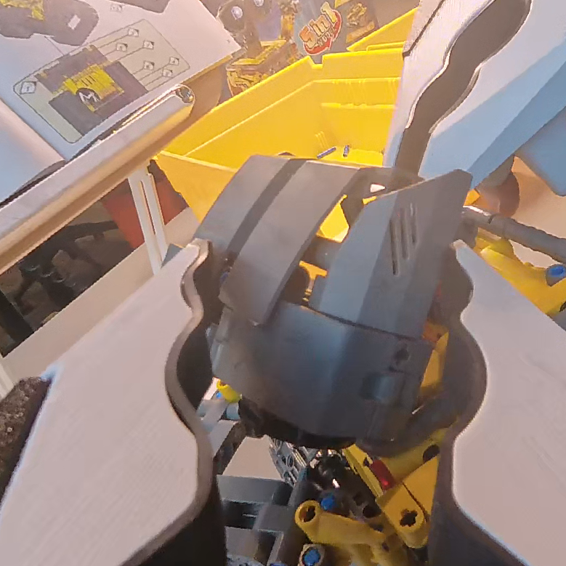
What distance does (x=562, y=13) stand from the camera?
160mm

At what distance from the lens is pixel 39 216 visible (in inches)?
12.00

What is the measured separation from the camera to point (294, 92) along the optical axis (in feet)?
2.14

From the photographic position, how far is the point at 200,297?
0.382 feet
